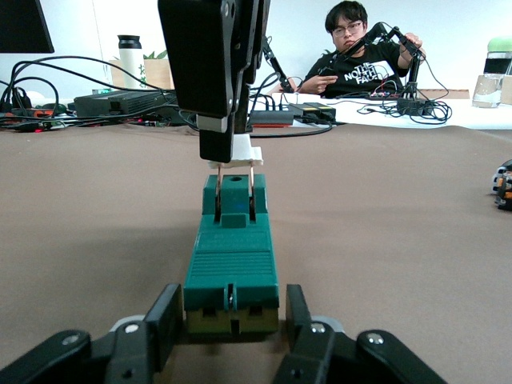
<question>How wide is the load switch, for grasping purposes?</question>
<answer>1.7 inches</answer>
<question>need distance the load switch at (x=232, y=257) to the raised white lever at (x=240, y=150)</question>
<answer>3.5 inches</answer>
